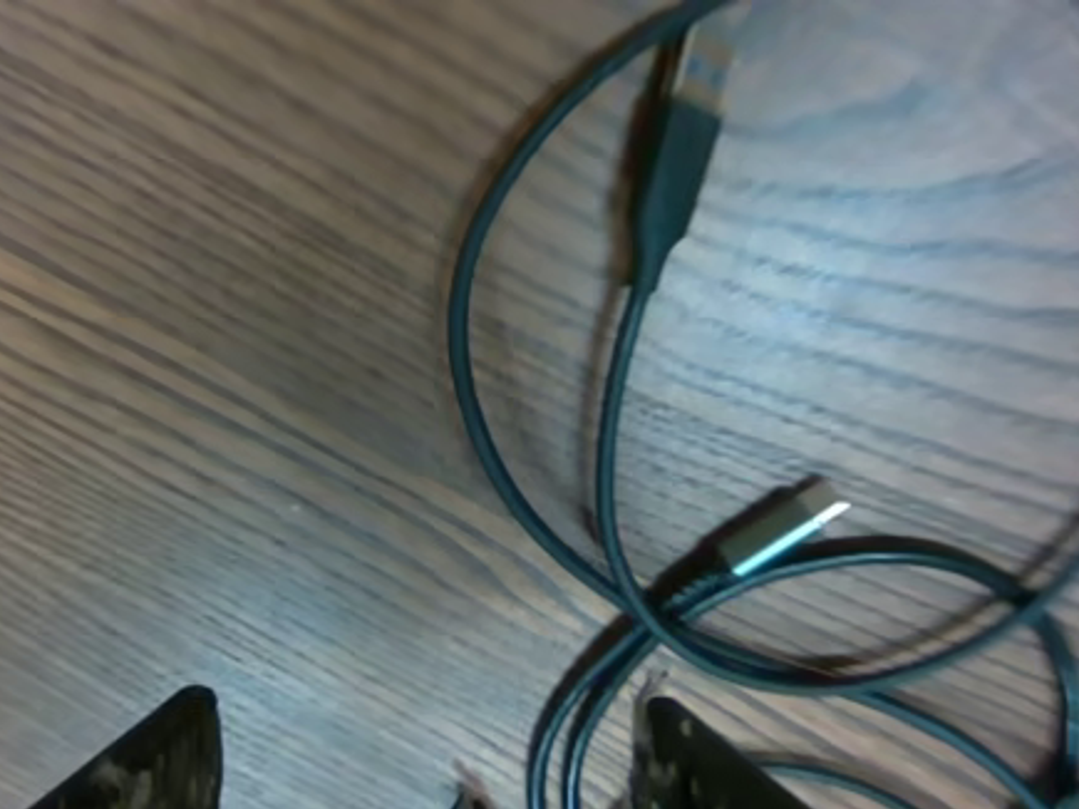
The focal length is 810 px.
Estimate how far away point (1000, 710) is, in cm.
19.1
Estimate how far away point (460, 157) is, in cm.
17.0
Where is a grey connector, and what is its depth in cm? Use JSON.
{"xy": [790, 519], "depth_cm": 18.2}
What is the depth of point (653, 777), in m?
0.085
